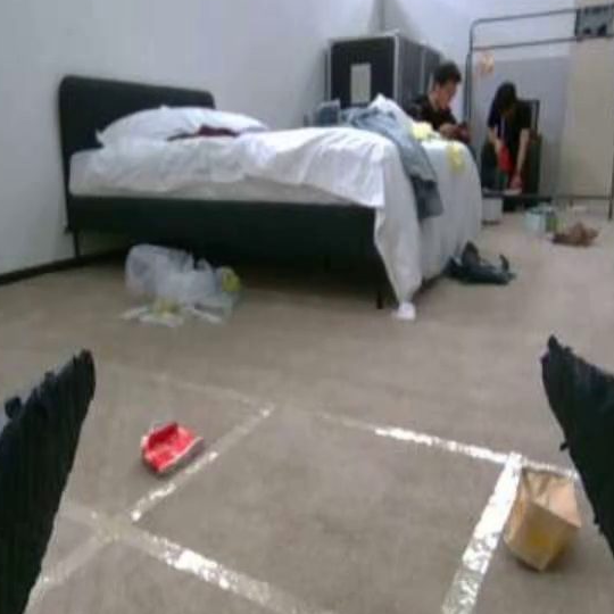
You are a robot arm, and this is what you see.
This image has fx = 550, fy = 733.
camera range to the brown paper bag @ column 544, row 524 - 90 centimeters
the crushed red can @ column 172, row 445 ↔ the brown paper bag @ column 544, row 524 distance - 76 centimeters
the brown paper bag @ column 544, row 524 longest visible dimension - 16 centimeters
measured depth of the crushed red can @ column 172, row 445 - 125 centimeters
